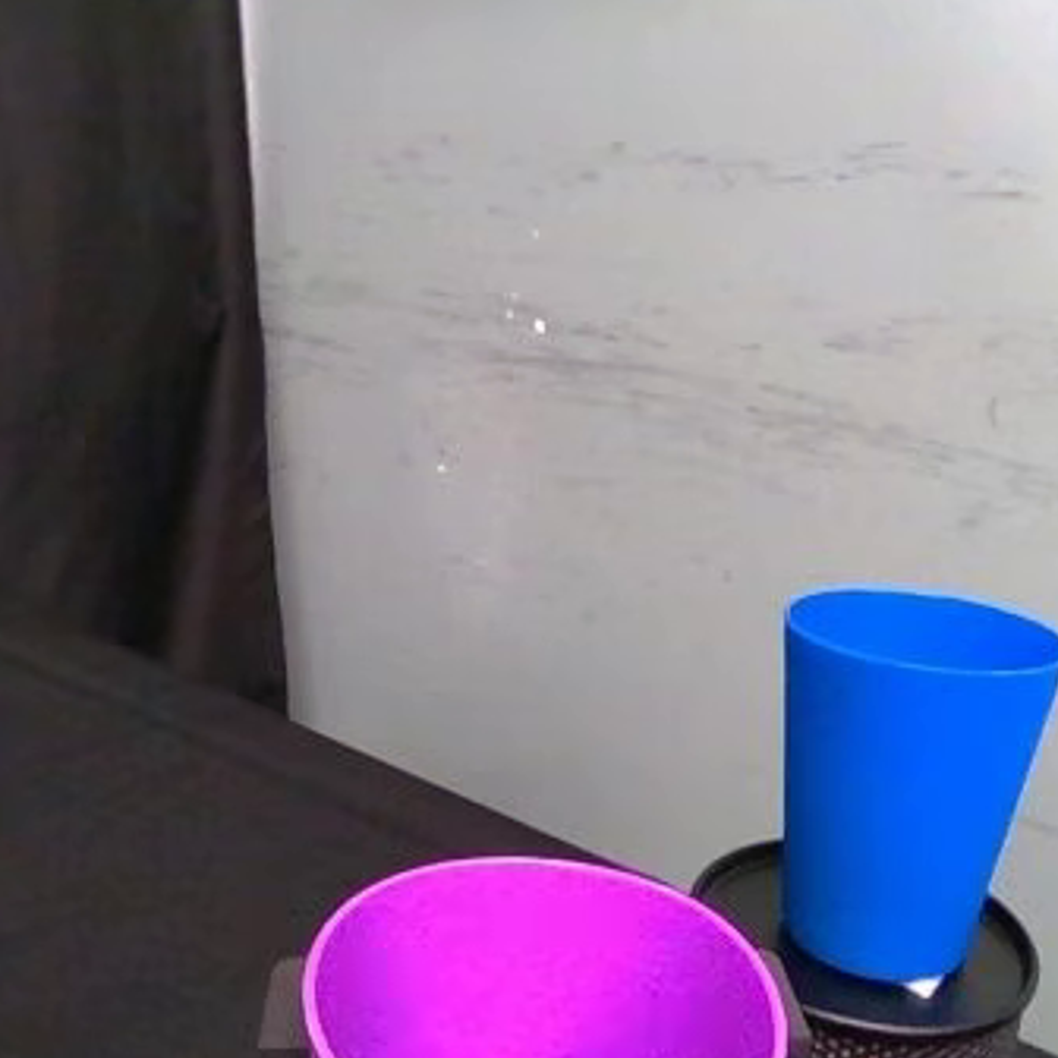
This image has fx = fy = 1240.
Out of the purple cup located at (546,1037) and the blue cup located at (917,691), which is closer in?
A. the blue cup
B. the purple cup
B.
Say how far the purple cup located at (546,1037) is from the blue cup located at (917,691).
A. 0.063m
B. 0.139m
B.
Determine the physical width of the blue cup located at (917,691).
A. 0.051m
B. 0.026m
A.
